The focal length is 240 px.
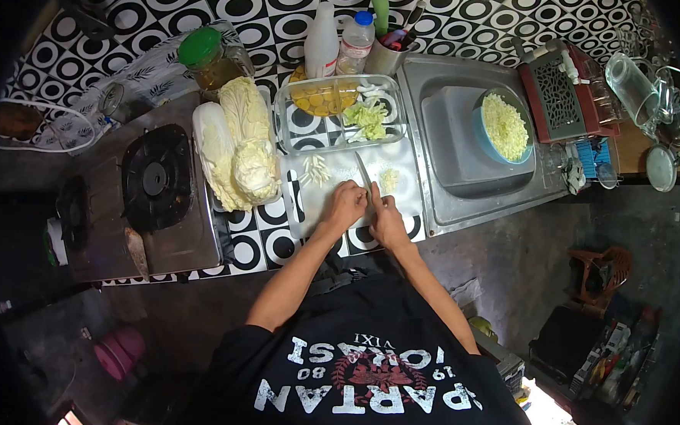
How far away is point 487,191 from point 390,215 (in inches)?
16.51

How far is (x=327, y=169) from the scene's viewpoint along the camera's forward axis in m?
0.54

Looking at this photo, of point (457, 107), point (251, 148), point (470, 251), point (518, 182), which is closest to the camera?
point (251, 148)

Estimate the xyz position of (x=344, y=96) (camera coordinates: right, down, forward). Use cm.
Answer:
(0.9, -28.2, 52.9)

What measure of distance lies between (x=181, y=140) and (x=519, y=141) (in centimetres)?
80.8

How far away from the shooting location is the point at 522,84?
1.885 feet

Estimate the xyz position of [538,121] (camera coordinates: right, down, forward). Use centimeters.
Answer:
(68.6, -31.6, 55.9)

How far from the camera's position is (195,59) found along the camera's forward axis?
0.914 feet

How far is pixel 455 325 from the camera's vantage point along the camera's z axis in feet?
1.06

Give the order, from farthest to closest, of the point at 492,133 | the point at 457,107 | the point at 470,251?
1. the point at 470,251
2. the point at 457,107
3. the point at 492,133

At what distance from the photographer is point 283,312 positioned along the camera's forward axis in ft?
1.18

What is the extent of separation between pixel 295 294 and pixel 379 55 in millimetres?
510

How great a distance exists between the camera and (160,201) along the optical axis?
392 mm

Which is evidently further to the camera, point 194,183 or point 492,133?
point 492,133

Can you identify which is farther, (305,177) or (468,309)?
(468,309)

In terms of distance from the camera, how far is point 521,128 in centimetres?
47.3

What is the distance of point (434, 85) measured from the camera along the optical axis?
57.7 centimetres

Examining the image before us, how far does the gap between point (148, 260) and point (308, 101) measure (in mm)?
546

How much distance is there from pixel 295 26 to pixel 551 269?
257.5 cm

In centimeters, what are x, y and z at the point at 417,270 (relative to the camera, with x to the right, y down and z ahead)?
(14.9, 11.3, 42.9)

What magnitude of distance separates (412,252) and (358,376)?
28.5cm

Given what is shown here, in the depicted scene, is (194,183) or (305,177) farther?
(305,177)

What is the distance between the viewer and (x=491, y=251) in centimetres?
145.9
